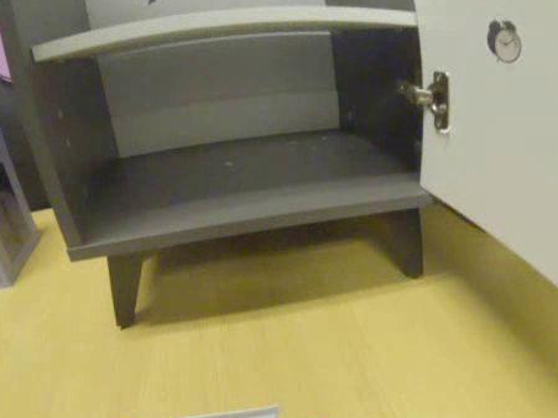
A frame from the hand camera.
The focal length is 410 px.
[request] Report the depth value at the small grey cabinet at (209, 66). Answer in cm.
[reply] Close to 56.4 centimeters.
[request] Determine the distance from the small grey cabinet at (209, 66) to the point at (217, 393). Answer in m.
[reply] Looks like 0.499 meters.
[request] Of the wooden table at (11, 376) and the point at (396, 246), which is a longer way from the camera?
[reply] The point at (396, 246), it's more distant.
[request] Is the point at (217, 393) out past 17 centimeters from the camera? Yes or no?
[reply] Yes.
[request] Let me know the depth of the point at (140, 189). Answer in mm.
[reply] It's 445 millimeters away.
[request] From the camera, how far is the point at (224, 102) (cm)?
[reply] Looks like 59.3 centimeters.
